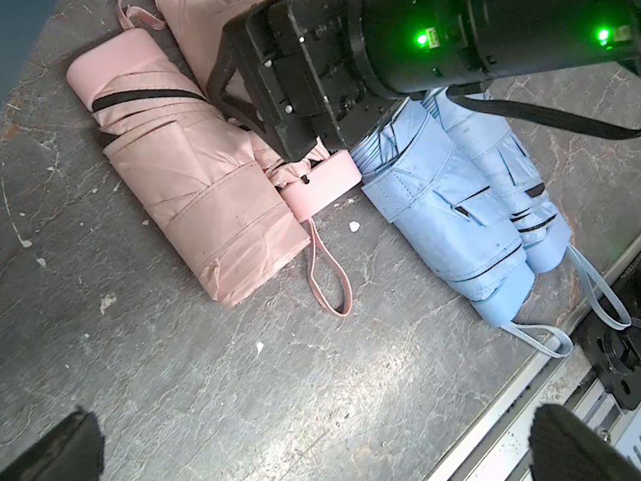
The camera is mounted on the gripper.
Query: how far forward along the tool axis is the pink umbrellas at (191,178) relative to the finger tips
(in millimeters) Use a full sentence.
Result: The along-axis distance from the fingertips to the pink umbrellas at (191,178) works out to 155 mm.
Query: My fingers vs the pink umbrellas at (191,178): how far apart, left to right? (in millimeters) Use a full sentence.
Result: Measured sideways from the fingers, the position of the pink umbrellas at (191,178) is 67 mm to the left.
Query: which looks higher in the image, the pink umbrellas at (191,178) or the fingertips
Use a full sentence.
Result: The pink umbrellas at (191,178) is higher in the image.
